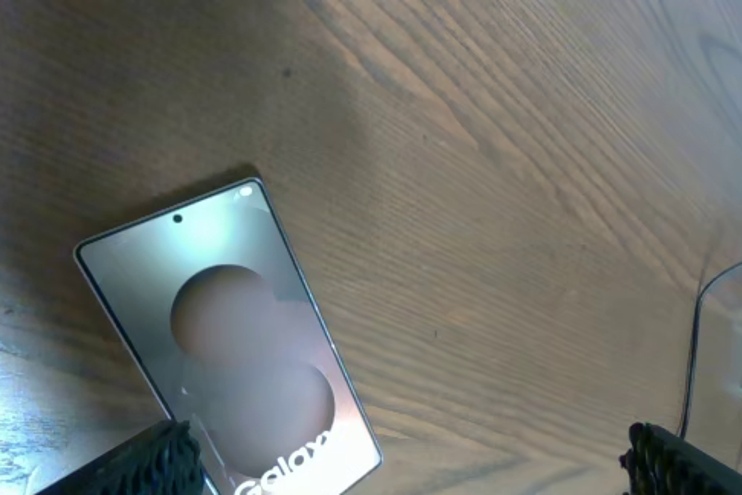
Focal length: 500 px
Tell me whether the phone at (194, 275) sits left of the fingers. Yes.
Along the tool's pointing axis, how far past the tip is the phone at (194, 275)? 11.2 cm along the approach axis.
